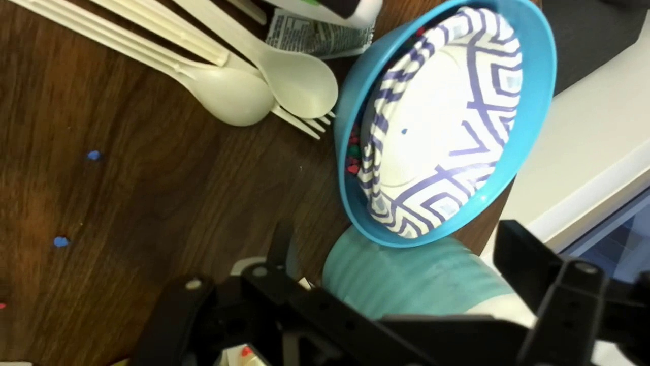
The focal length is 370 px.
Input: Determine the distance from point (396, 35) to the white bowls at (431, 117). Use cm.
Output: approximately 8.3 cm
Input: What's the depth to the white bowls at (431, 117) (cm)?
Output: approximately 26.5 cm
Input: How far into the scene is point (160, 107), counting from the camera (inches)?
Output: approximately 8.4 in
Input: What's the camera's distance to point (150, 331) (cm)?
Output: approximately 8.8 cm
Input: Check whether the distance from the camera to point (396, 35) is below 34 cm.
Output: yes
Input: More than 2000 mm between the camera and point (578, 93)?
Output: no
